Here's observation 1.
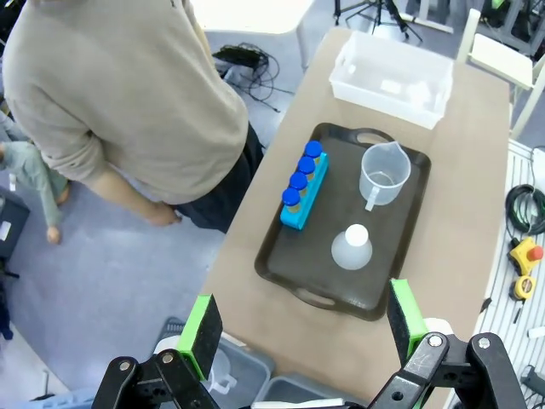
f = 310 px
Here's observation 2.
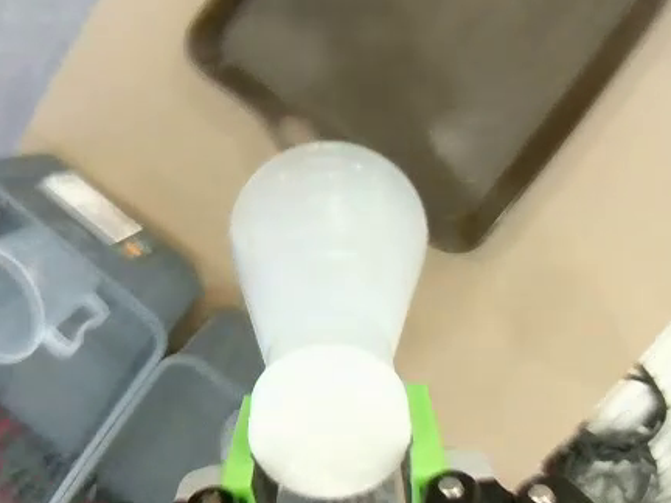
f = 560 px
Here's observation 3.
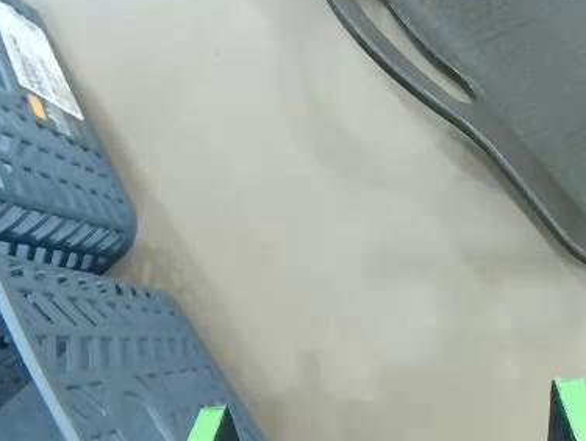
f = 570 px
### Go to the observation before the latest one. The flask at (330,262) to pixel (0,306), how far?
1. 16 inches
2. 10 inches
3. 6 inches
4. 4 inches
1

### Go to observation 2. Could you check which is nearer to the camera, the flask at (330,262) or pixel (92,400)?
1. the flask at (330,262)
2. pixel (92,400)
1

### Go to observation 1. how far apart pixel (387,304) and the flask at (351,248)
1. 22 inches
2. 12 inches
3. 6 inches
3

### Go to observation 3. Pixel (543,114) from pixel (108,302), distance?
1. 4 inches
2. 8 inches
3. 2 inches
2

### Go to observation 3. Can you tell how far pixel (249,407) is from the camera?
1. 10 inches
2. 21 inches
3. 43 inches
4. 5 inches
1

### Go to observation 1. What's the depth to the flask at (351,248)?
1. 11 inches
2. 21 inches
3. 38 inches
2

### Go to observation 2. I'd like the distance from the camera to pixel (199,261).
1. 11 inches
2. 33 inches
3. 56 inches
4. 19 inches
4

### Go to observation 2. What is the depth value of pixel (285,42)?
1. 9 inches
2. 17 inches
2

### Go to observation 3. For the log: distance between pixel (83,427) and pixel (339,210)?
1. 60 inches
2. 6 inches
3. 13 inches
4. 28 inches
2

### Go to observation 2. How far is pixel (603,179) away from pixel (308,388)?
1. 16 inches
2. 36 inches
1

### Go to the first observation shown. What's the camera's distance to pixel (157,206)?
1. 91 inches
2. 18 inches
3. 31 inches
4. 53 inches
3

